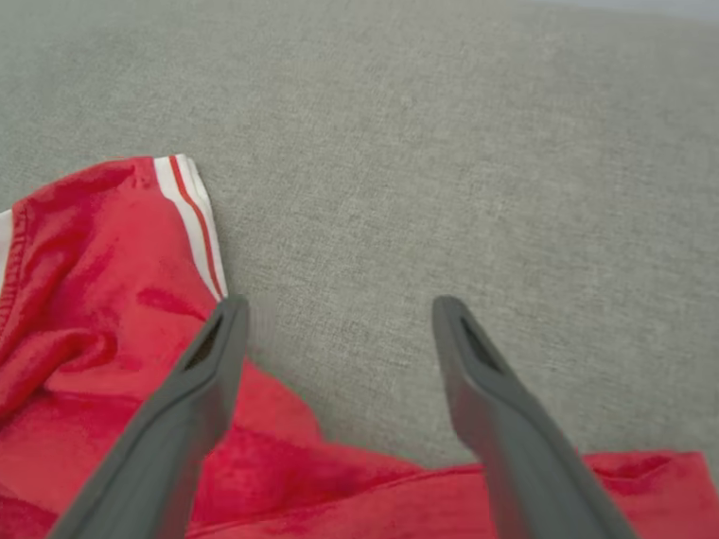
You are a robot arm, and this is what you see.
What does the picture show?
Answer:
A red garment or cloth with white-striped trim lies on a grey surface, with two grey gripper fingers in the foreground.
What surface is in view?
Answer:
It is a plain grey surface with a fabric-like texture.
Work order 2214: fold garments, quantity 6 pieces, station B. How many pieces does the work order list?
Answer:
The work order lists 6 pieces.
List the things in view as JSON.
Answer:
["red cloth with white-striped trim", "grey surface", "two gripper fingers"]
How far away does the red cloth at (x=90, y=323) sit from the point where this was shot? A rough figure will do. Answer in a sentence.
Answer:
The red cloth at (x=90, y=323) sits 19 centimeters from the camera.
